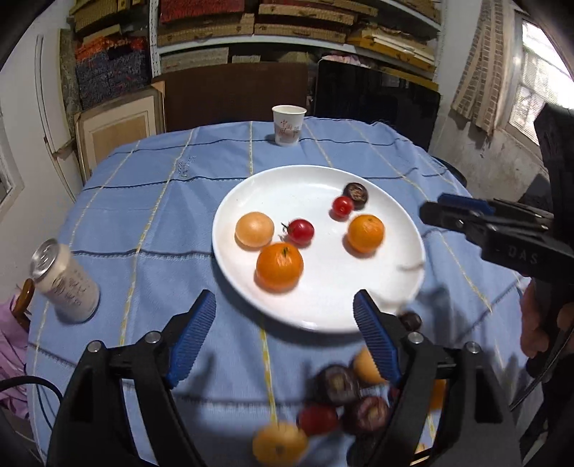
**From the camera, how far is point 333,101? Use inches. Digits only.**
43.1

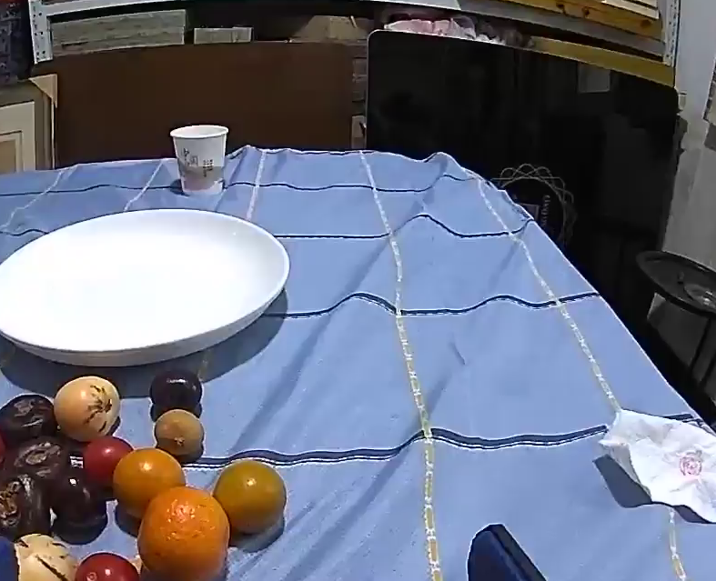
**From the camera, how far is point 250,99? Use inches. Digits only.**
57.7

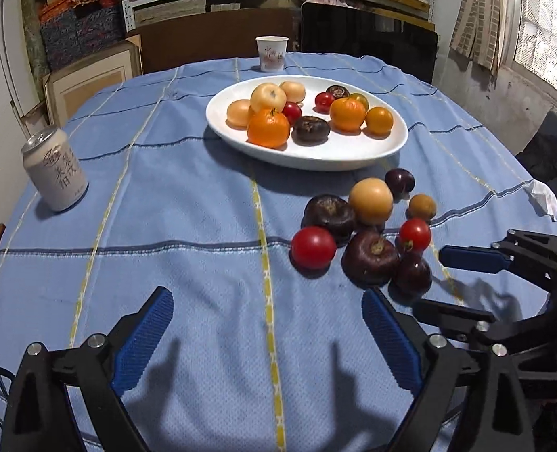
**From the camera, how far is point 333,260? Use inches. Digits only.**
7.4

